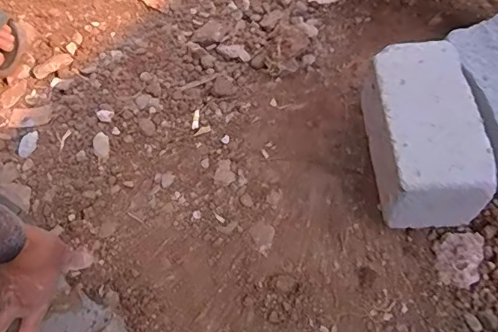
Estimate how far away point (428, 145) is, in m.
0.535
